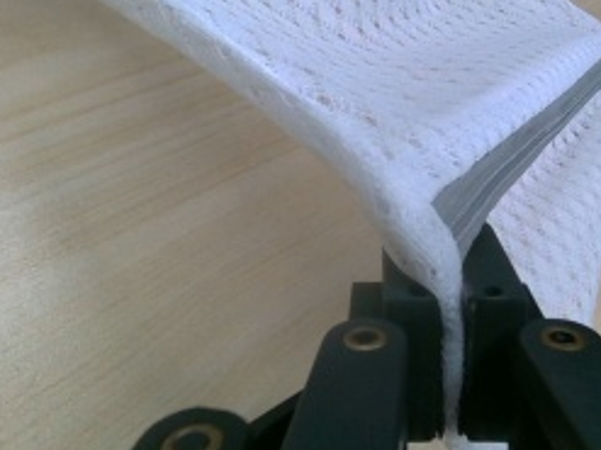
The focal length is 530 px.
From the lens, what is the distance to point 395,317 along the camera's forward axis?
0.079 meters

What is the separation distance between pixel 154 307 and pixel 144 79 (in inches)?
2.44

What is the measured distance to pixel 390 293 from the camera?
0.081 meters

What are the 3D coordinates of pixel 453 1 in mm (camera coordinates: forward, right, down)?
(223, 67, -98)

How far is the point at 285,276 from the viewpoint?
0.499ft

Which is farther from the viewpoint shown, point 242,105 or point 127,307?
point 242,105

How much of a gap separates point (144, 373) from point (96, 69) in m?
0.078

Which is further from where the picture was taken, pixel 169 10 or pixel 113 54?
pixel 113 54

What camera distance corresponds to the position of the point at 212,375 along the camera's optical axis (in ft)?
0.441

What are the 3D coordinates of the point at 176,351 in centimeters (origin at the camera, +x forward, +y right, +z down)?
(13.2, -2.9, 3.0)

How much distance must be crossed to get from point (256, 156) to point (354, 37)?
0.216 ft

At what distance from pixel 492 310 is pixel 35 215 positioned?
0.336 ft

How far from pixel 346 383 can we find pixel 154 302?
3.14 inches

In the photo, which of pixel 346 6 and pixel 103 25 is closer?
pixel 103 25

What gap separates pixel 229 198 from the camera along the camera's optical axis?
5.93 inches

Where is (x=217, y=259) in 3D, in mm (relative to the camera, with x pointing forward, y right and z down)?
(144, -21, 9)

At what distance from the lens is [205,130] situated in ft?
0.505

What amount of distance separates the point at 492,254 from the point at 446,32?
0.150m

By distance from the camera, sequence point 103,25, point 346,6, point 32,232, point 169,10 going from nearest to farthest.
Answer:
point 169,10
point 32,232
point 103,25
point 346,6

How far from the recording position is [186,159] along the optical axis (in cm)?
14.8

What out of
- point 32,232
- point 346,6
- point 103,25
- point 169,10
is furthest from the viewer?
point 346,6

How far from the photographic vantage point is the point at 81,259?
129mm

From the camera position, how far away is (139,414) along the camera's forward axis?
125mm
